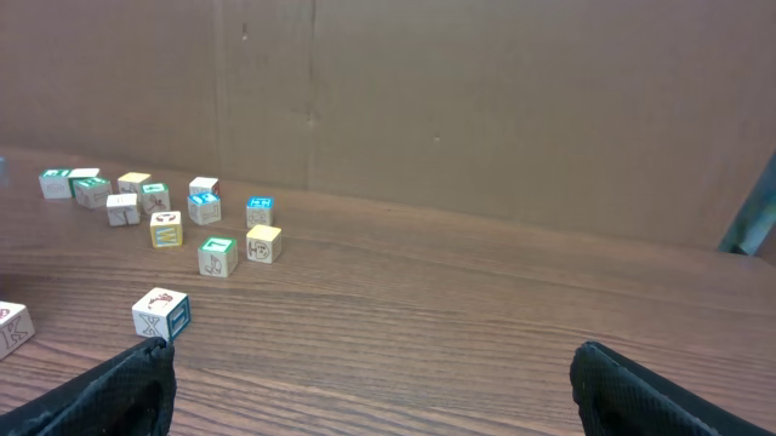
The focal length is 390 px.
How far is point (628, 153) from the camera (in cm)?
57.8
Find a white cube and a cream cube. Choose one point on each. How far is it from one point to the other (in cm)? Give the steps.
White cube: pixel (262, 240), depth: about 43.5 cm
Cream cube: pixel (123, 201), depth: about 47.1 cm
Difference in the image plane: about 18.6 cm
Depth difference = 47.1 - 43.5 = 3.6 cm
Distance = sqrt(difference in the image plane^2 + depth difference^2) = sqrt(18.6^2 + 3.6^2) = 18.9 cm
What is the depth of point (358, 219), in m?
0.57
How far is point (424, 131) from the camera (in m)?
0.59
